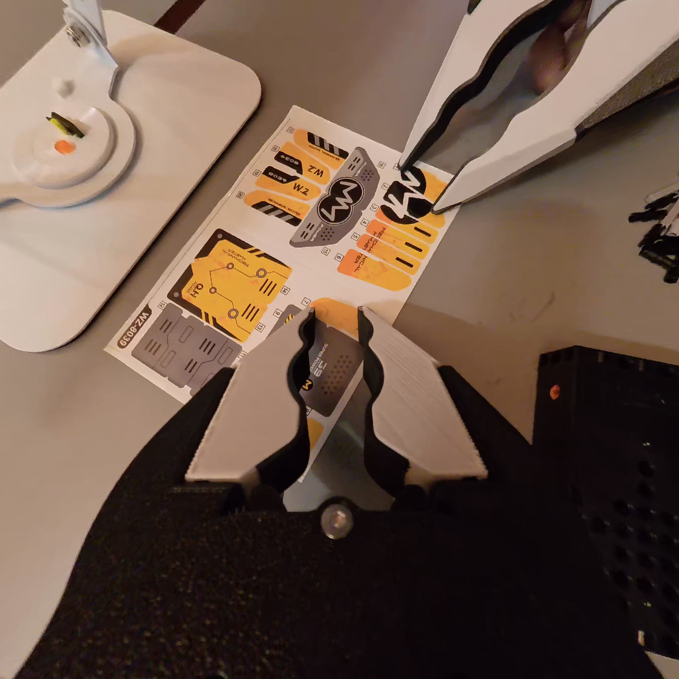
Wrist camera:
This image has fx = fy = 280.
Q1. How far does the camera sit from the spot at column 95, row 283?
A1. 16.2 cm

Q2. How far does the camera sit from the black perforated box @ column 606, row 459?
A2. 11.2 cm

Q3. How far does the camera sit from the spot at column 573, row 494?
A3. 11.0 cm

Q4. How far does the camera sit from the spot at column 598, row 112?
A4. 11.5 cm

Q5. How far does the camera sit from the spot at column 656, row 634?
A5. 9.9 cm

Q6. How far does the camera sit from the spot at column 170, row 313?
A6. 16.0 cm

Q7. the depth at the spot at column 197, row 342?
A7. 15.5 cm

